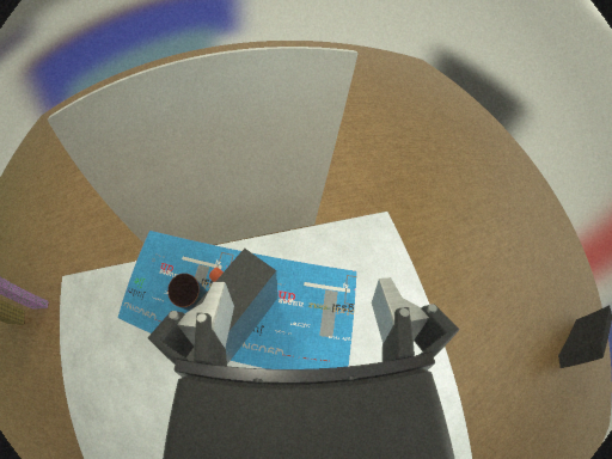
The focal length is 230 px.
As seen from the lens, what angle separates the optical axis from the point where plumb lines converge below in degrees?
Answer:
30
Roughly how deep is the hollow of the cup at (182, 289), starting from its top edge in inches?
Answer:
3
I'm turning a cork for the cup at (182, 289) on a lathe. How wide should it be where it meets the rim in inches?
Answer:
2
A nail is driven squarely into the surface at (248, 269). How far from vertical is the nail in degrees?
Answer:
0
